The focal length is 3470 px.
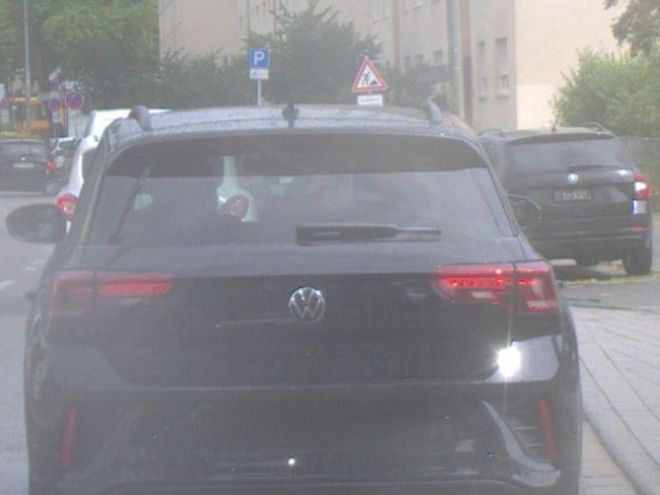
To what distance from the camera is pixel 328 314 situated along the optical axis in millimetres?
10300

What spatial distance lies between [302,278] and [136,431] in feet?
2.22

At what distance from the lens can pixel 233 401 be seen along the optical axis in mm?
10394

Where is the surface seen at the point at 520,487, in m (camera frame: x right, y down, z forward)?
(0.57, 0.71, 10.43)

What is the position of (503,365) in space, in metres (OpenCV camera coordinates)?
(0.52, 0.35, 10.58)

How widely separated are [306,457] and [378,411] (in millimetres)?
256

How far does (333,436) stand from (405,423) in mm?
217

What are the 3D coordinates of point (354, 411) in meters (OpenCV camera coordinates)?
(0.07, 0.49, 10.42)

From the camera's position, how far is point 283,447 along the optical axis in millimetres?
10313

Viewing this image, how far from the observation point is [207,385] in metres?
10.4

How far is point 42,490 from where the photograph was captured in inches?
411

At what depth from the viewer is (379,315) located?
34.3ft

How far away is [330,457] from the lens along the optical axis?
1033cm

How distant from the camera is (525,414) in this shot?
10486 mm

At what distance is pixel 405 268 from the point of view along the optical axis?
10.5 m

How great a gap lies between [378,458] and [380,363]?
1.08ft

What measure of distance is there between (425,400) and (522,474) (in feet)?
1.23
